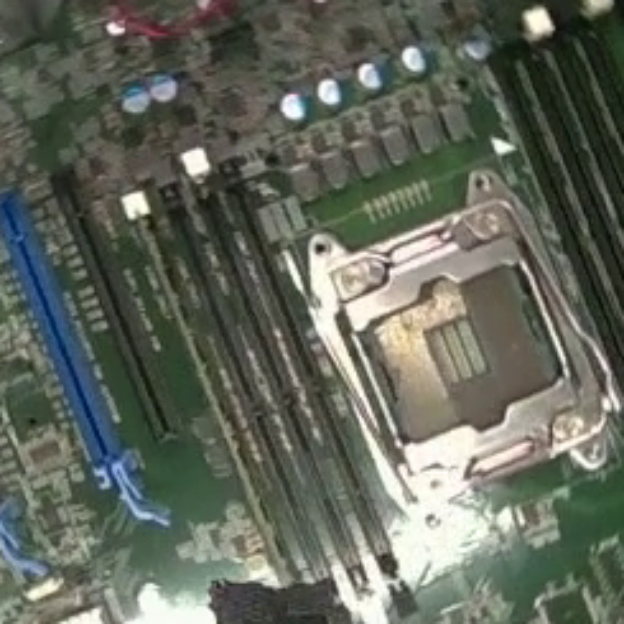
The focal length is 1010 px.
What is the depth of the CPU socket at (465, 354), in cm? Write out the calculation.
True size ≈ 8.3 cm
Opposite edges: (408, 235), (521, 469)
Apparent size = √((521 - 408)² + (469 - 235)²) = 260 px
Distance = focal length · true size / apparent size = 1010 · 8.3 / 260 = 32.2 cm
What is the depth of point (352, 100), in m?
0.324
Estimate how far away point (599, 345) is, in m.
0.323
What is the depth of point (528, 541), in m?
0.323
